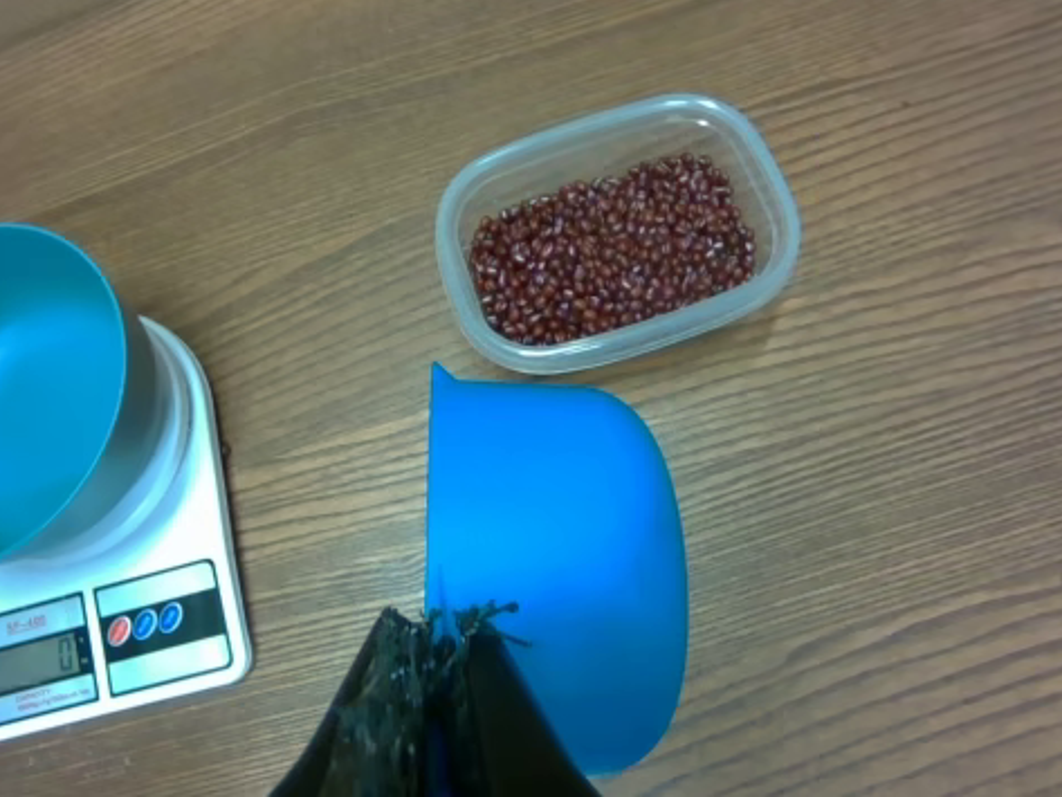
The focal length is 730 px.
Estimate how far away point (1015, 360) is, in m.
0.361
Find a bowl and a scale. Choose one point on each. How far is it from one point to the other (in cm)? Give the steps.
Bowl: pixel (591, 147), depth ≈ 36.3 cm
Scale: pixel (104, 618), depth ≈ 37.3 cm
Offset across the image ≈ 34.5 cm
Depth offset = 37.3 - 36.3 = 1.0 cm
Straight-line distance = √(offset across the image² + depth offset²) = √(34.5² + 1.0²) = 34.5 cm
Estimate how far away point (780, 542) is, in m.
0.353
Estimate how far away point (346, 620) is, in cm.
37.4
